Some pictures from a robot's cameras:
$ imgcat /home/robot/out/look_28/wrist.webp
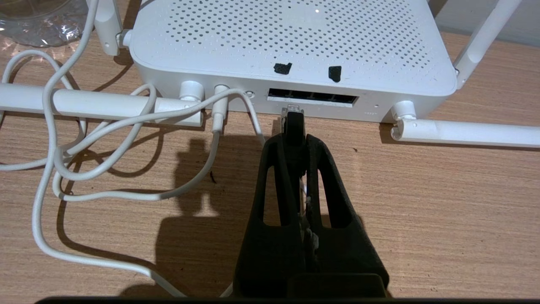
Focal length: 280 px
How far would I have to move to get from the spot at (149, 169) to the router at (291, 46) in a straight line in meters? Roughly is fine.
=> Estimated: 0.12 metres.
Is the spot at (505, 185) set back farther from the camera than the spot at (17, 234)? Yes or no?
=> yes
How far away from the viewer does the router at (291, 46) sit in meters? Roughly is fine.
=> 0.17 metres, roughly.
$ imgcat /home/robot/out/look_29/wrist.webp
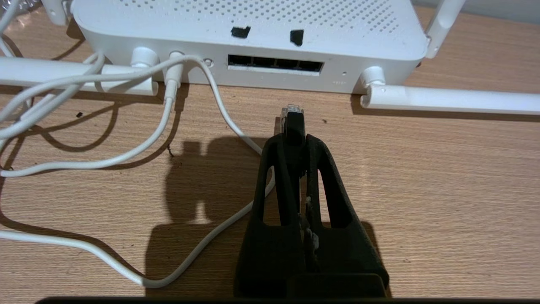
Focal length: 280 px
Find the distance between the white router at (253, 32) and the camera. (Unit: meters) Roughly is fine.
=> It's roughly 0.16 metres from the lens.
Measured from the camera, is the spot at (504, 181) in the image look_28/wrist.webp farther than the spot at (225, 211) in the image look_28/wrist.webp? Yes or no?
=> yes
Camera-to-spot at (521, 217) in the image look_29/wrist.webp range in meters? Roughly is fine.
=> 0.16 metres or so.
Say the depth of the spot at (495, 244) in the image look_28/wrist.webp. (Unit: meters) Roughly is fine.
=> Roughly 0.16 metres from the viewpoint.
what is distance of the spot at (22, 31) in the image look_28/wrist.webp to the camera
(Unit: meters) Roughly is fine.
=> Roughly 0.18 metres from the viewpoint.
